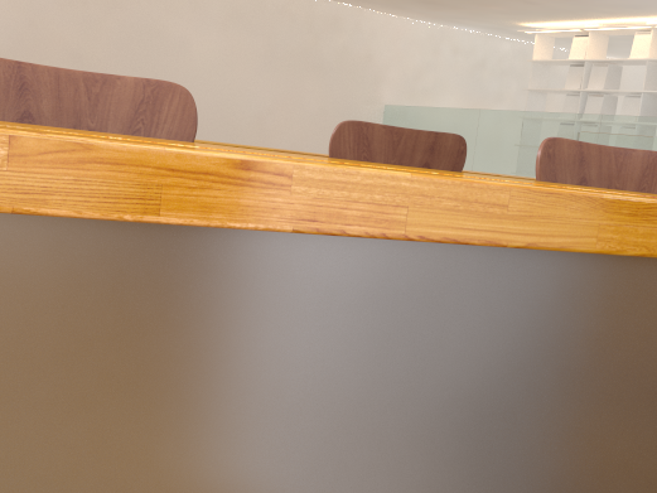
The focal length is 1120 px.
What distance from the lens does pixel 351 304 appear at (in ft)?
2.67

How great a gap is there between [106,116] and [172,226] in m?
0.95

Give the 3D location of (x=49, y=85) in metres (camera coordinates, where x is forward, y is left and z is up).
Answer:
(1.60, 0.40, 0.23)

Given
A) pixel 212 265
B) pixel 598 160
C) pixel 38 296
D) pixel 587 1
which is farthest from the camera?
pixel 587 1

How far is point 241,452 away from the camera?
782 millimetres

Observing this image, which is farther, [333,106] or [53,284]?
[333,106]

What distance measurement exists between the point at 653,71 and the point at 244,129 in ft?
14.8

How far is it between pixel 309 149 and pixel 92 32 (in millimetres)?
2955

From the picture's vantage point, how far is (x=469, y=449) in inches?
35.2

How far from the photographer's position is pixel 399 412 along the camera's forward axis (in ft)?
2.79

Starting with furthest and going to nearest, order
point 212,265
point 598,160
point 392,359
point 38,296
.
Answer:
point 598,160 → point 392,359 → point 212,265 → point 38,296

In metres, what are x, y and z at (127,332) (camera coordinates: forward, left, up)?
(0.73, 0.13, -0.06)

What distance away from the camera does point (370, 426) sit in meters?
0.84

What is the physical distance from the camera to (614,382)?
97cm

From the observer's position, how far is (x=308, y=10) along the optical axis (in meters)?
13.2

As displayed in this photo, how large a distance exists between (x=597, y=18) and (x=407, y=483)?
39.0ft

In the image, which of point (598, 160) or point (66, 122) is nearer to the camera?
point (66, 122)

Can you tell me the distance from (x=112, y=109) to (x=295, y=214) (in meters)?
0.94

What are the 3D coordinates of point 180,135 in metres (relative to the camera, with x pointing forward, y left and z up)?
(1.70, 0.22, 0.17)

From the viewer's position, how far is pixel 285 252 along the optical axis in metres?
0.78

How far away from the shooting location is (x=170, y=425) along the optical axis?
750mm

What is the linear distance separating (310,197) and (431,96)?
13.7 m

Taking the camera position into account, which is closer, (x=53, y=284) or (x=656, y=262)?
(x=53, y=284)
